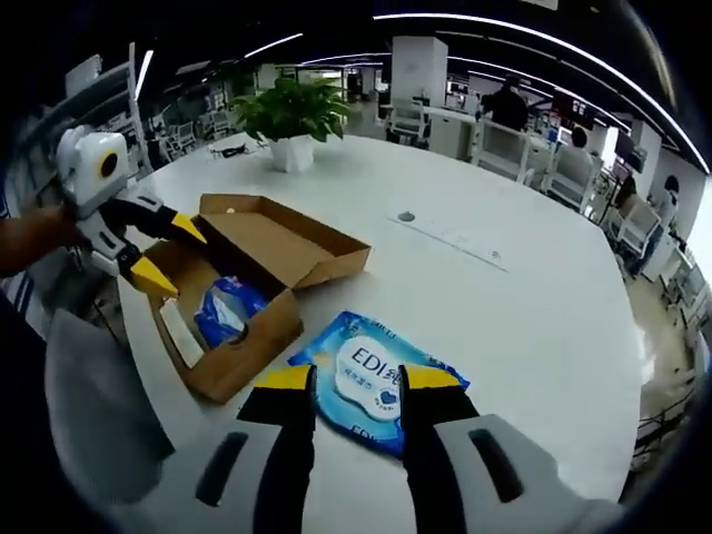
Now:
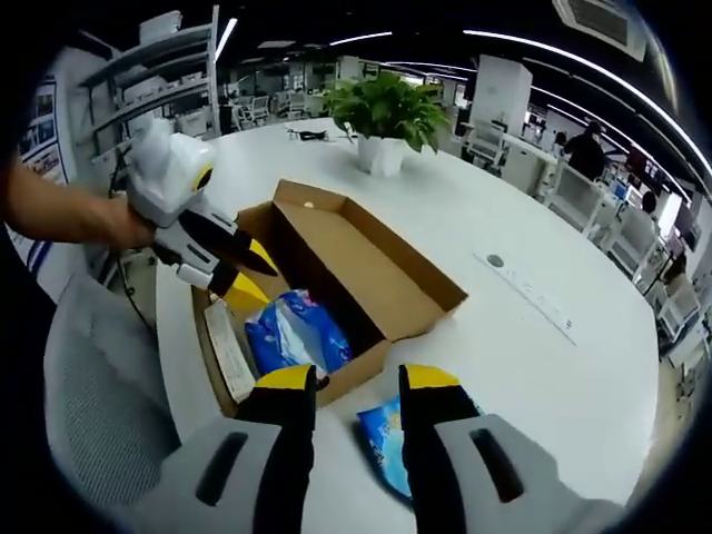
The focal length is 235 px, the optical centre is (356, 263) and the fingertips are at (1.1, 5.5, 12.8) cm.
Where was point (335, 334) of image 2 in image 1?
[258, 301]
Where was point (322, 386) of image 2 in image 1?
[244, 336]
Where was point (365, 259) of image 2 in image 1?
[278, 240]
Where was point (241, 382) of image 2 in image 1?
[192, 351]
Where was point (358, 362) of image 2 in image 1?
[269, 310]
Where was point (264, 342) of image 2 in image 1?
[206, 321]
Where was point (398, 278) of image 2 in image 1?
[307, 247]
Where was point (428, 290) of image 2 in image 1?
[333, 250]
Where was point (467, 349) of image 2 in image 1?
[383, 293]
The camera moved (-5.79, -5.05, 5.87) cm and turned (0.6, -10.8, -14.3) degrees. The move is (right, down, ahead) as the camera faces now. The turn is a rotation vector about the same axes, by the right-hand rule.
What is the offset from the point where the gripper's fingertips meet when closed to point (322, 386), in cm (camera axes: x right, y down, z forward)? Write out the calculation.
Match in image 1: (244, 336)
Lens distortion: too large to triangulate
Depth ≈ 17.3 cm
Right of the camera ≈ -2.9 cm
Down from the camera ≈ 10.2 cm
Offset = (right, down, depth) - fingertips = (-2.9, 10.2, 17.3) - (1.1, 5.5, 12.8) = (-4.0, 4.7, 4.5) cm
If I closed now, would that point be between the fingertips? no
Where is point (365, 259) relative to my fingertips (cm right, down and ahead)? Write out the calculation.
Match in image 1: (278, 240)
Lens distortion: too large to triangulate
Depth ≈ 33.2 cm
Right of the camera = (x - centre x) × depth / focal length = (365 - 356) × 33.2 / 235 = 1.3 cm
Down from the camera = (y - centre y) × depth / focal length = (259 - 263) × 33.2 / 235 = -0.6 cm
Offset = (right, down, depth) - fingertips = (1.3, -0.6, 33.2) - (1.1, 5.5, 12.8) = (0.2, -6.1, 20.4) cm
If I closed now, would that point be between the fingertips? no
